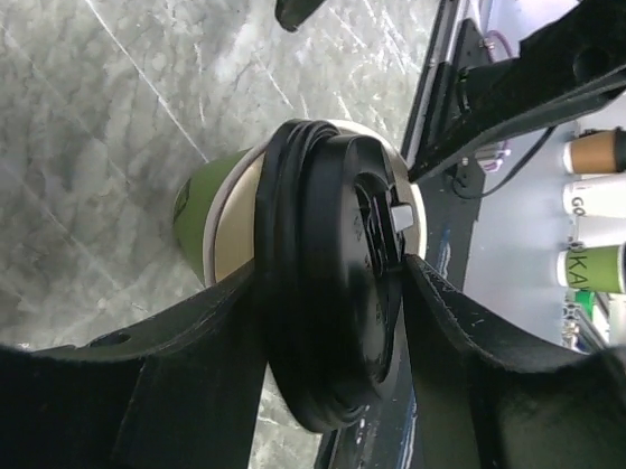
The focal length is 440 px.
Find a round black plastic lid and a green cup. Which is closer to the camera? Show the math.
Round black plastic lid: at (623, 137), depth ≈ 77.8 cm
Green cup: at (608, 269), depth ≈ 68.8 cm
Compare the depths: 68.8 < 77.8
Closer: green cup
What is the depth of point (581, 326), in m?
0.78
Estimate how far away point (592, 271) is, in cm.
70.5
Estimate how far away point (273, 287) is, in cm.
11.4
